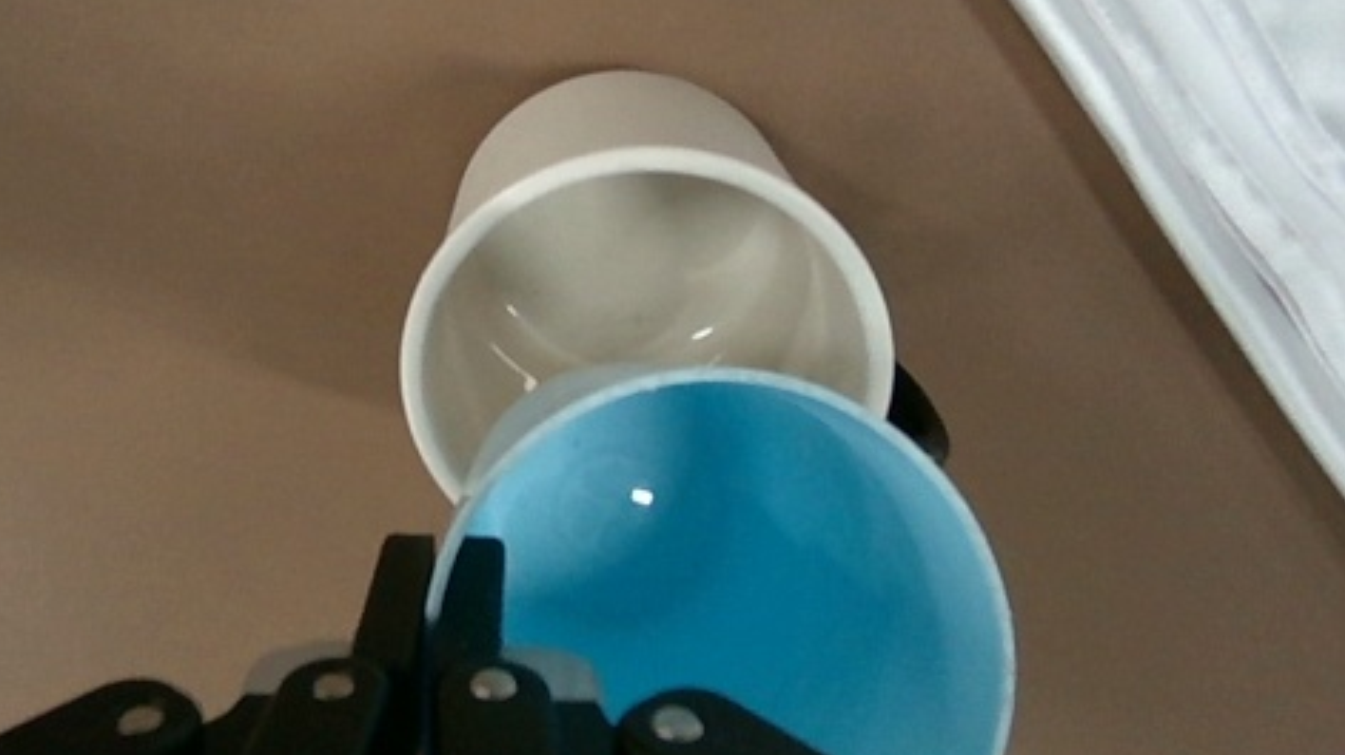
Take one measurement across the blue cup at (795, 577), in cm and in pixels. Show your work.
Real span ≈ 7.3 cm
Edges: (477, 474), (1013, 649)
Span in pixels = √((1013 − 477)² + (649 − 474)²) = 564 px
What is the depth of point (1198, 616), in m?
0.327
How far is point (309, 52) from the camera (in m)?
0.279
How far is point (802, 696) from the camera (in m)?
0.176
